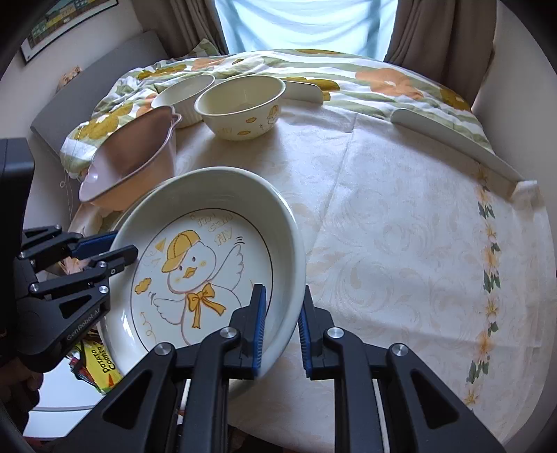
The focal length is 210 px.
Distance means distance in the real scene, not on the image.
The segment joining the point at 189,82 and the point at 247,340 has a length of 39.2cm.
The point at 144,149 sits 24.9cm from the camera.
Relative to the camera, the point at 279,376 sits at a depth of 13.4cm.
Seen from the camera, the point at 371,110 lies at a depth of 51.8cm.
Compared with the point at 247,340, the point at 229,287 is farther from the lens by 6.7cm.
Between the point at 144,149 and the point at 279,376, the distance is 32.5cm.
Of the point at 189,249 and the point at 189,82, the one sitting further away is the point at 189,82.
